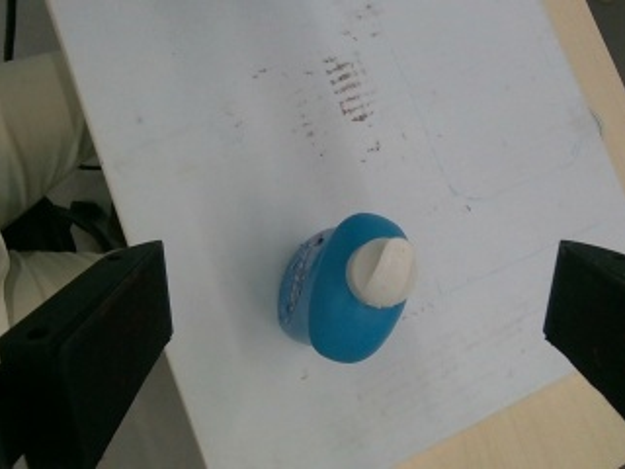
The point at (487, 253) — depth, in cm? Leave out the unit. 43
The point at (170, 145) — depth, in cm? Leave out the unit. 39
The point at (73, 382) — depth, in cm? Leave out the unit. 6
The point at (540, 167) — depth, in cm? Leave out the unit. 46
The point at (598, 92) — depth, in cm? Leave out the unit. 50
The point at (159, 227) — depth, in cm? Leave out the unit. 38
